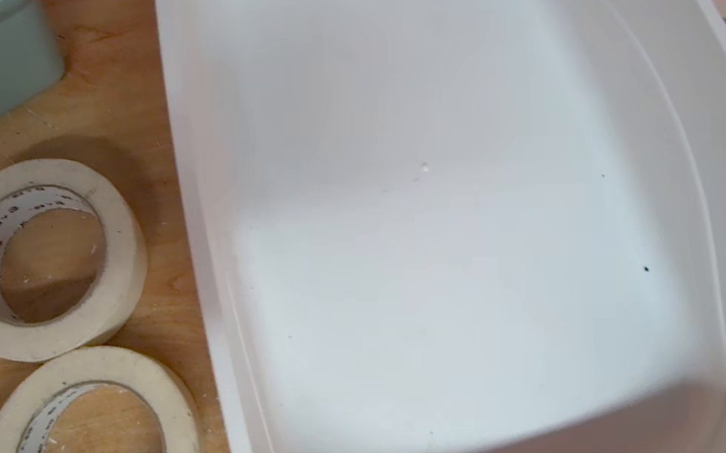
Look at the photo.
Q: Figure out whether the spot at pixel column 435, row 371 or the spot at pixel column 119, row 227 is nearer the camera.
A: the spot at pixel column 119, row 227
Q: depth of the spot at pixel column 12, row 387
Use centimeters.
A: 27.4 cm
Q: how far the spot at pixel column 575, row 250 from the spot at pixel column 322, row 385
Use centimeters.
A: 19.5 cm
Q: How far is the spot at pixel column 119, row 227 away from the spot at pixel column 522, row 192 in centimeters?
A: 27.6 cm
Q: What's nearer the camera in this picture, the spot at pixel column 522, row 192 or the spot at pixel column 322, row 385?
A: the spot at pixel column 322, row 385
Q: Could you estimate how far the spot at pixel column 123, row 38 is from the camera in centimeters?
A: 35.1 cm
